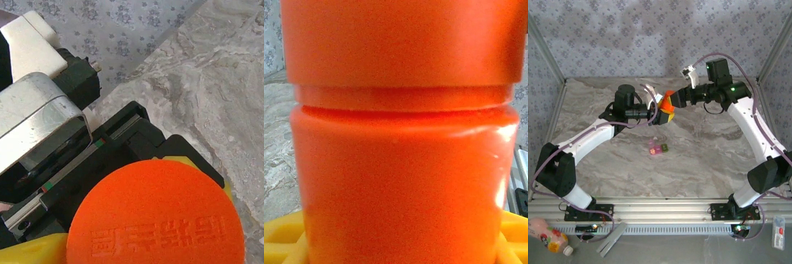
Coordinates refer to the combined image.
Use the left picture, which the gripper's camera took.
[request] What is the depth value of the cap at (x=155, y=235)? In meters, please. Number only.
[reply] 0.075
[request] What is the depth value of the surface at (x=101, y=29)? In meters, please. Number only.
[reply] 0.721
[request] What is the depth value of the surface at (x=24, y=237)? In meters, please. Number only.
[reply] 0.151
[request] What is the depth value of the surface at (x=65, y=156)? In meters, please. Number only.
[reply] 0.131
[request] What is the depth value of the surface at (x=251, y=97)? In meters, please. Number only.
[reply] 0.488
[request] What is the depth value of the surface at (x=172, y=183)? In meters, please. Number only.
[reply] 0.082
